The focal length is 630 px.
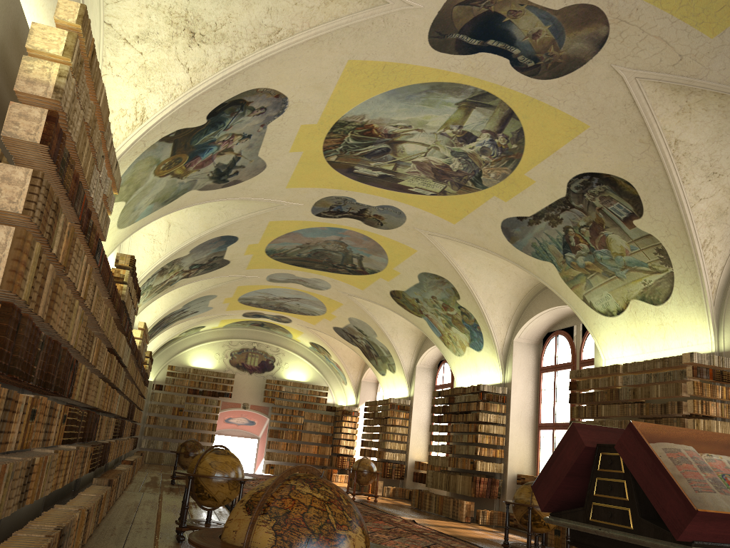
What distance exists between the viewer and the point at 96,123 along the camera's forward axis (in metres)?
6.38

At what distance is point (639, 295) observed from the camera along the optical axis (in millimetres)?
12988

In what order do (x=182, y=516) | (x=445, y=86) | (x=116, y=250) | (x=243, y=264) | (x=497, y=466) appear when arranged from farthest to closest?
1. (x=243, y=264)
2. (x=497, y=466)
3. (x=116, y=250)
4. (x=445, y=86)
5. (x=182, y=516)

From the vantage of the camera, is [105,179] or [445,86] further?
[445,86]

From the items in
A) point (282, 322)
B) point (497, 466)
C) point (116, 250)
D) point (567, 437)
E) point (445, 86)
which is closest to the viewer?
point (567, 437)

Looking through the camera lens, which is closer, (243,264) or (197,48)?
(197,48)

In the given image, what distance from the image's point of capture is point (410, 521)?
1558cm

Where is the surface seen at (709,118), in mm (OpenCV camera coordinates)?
(5245, -2562, 9617)

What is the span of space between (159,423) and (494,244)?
22126mm

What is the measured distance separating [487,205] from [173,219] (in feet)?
24.9

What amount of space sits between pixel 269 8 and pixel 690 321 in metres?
9.41

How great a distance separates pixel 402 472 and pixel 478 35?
19.3 m

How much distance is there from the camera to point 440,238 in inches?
655

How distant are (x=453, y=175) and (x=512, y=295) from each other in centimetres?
596

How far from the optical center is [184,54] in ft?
27.8

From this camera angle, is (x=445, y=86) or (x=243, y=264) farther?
(x=243, y=264)

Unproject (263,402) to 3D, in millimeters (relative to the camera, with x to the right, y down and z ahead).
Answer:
(-5436, 6209, 33820)

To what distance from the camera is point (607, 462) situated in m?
4.83

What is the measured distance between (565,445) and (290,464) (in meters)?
30.0

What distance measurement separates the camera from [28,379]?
5.41m

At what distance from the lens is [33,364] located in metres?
5.52

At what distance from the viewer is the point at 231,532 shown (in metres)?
3.60

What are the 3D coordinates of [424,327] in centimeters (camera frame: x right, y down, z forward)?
(211, 146, 2235)
